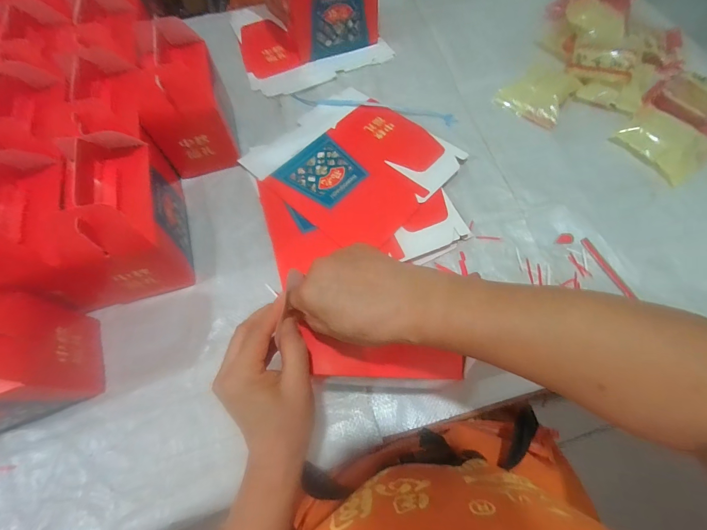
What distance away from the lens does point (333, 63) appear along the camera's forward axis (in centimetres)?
67.0

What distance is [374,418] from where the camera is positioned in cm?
41.7

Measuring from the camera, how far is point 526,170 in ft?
1.812

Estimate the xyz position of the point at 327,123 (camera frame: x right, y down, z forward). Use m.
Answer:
(-0.045, -0.247, 0.605)

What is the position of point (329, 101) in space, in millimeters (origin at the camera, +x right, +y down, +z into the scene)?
(-44, -298, 631)

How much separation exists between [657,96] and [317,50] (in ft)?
1.939

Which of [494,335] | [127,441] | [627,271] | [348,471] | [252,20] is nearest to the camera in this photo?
[494,335]

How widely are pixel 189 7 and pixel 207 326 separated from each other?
1.779 metres

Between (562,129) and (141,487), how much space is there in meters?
0.781

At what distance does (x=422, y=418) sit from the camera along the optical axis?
41.6 cm

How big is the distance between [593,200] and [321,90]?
0.494 m

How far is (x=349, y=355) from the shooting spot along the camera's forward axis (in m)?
0.336

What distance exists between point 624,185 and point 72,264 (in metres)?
0.778

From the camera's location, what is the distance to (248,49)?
0.700 meters

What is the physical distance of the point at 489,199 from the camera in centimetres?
53.7

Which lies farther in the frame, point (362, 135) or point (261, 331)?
point (362, 135)

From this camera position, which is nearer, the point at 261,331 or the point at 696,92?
the point at 261,331

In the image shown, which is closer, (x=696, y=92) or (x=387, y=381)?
(x=387, y=381)

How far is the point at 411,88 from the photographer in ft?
2.143

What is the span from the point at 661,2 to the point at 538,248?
1.073m

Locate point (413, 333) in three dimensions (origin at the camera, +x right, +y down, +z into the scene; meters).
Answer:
(0.042, 0.048, 0.241)

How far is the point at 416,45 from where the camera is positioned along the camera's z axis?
26.96 inches

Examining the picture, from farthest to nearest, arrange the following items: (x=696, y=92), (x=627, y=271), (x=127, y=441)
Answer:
(x=696, y=92) > (x=627, y=271) > (x=127, y=441)
